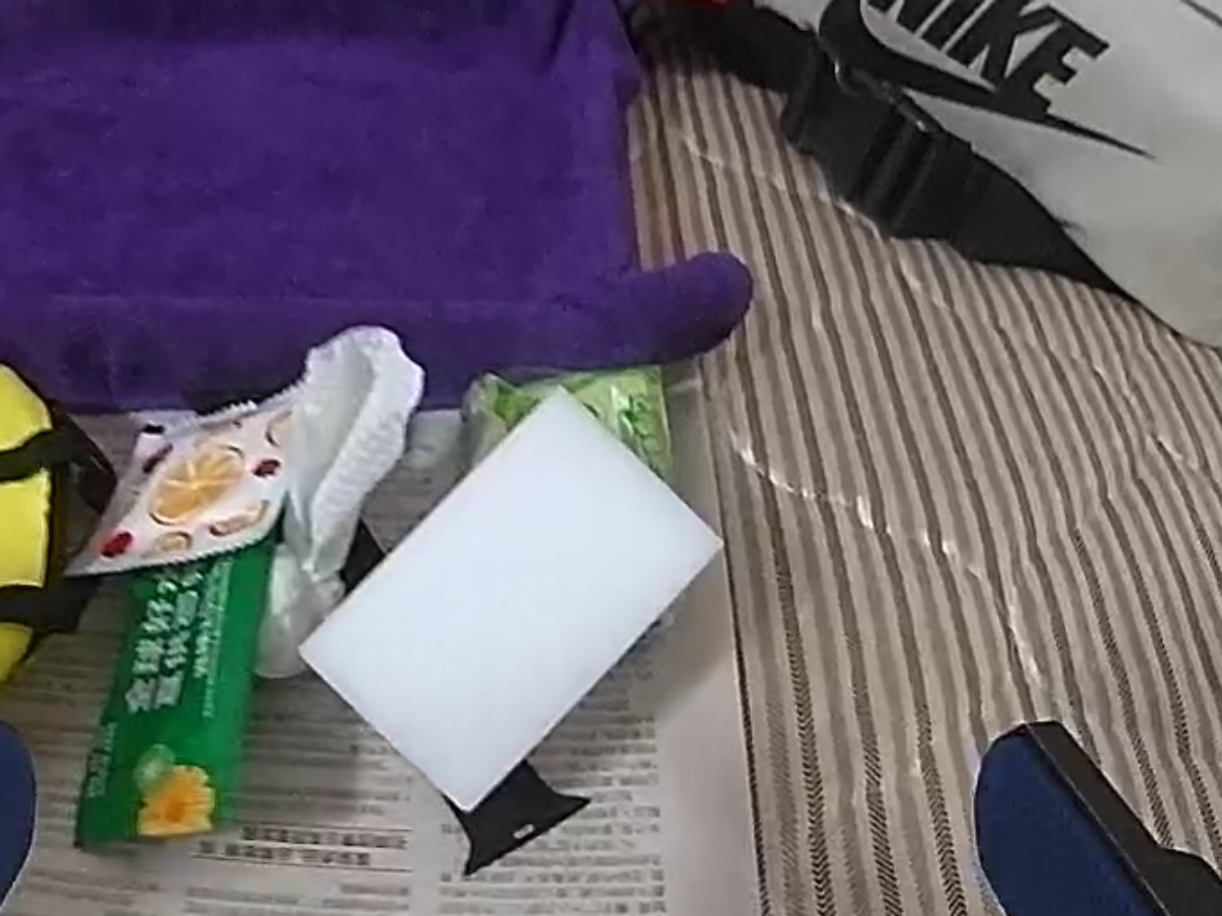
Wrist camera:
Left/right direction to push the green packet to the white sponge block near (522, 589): right.
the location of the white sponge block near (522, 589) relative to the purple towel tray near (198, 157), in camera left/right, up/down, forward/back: 5 in to the right, 5 in down and 7 in back
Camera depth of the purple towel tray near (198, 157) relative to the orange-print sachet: farther.
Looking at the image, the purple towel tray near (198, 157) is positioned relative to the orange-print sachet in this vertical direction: up.
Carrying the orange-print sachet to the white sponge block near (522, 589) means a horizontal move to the right in the frame.
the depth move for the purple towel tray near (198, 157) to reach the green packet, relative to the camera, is closer
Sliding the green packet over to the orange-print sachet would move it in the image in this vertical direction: up.
